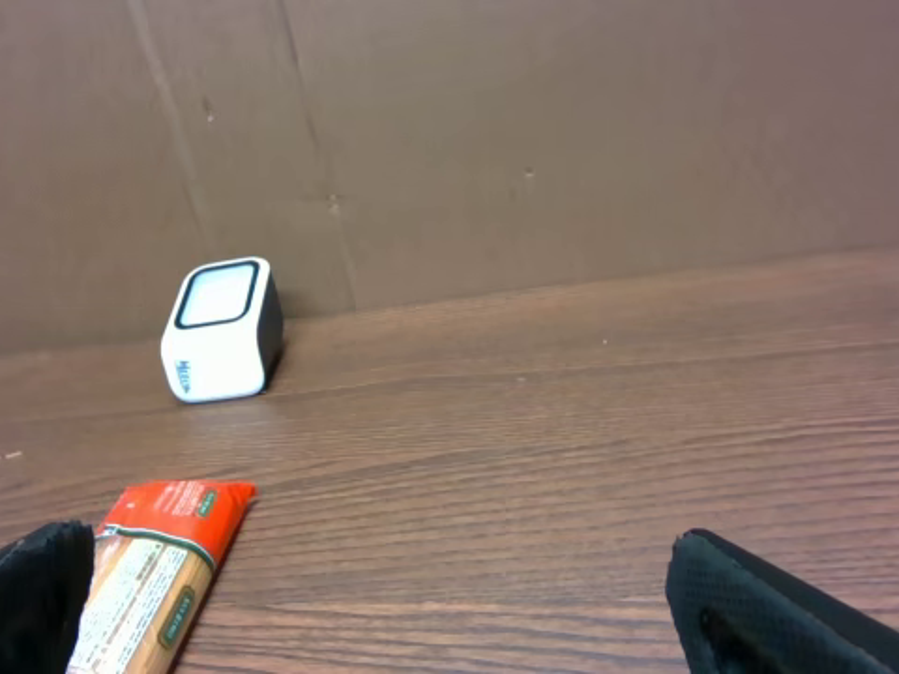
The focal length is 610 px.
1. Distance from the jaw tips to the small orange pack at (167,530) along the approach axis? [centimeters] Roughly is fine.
20 cm
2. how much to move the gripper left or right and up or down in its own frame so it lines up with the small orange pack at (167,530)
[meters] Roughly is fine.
Left: 0.12 m and down: 0.18 m
